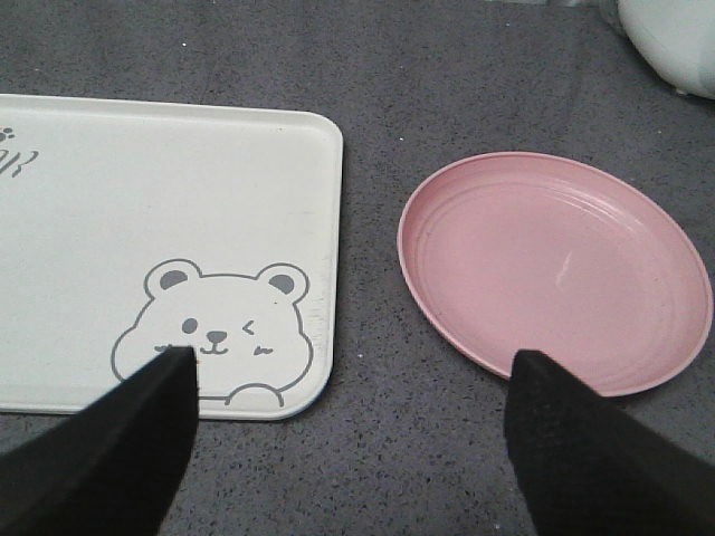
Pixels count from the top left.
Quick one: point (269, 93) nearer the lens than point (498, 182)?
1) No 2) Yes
1)
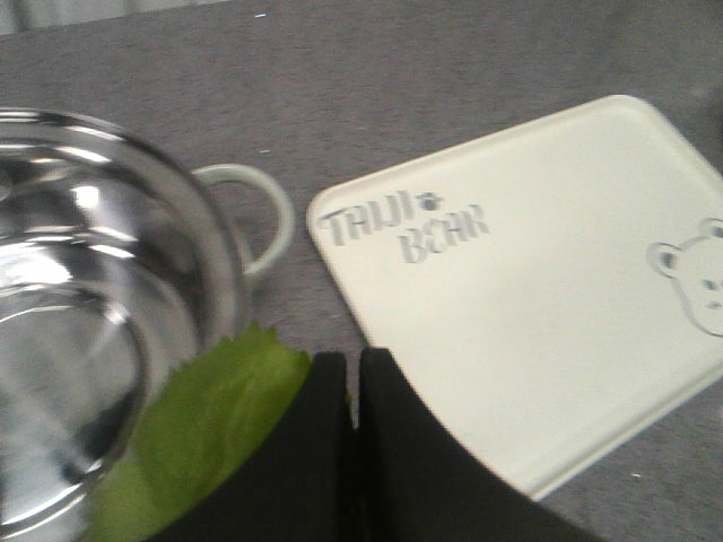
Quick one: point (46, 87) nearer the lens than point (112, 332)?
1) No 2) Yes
1)
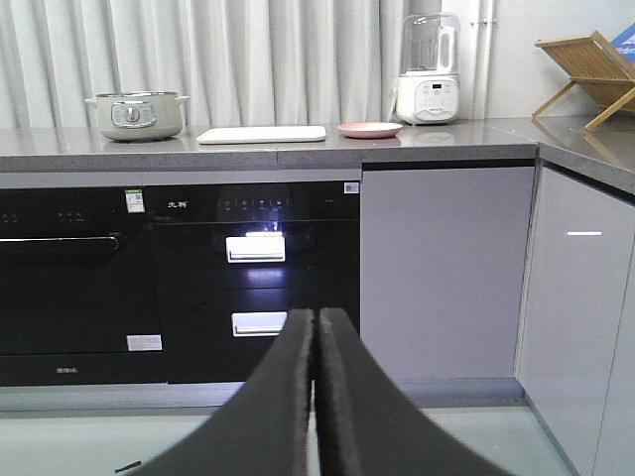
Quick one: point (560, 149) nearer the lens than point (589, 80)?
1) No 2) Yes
2)
